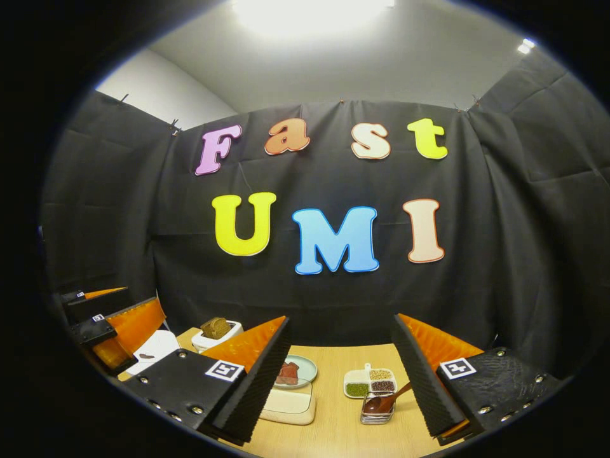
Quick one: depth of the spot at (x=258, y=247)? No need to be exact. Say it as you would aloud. Thirty-three inches
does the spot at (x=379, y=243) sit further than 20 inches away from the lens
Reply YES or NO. YES
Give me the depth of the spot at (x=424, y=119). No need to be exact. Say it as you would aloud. Thirty-one inches
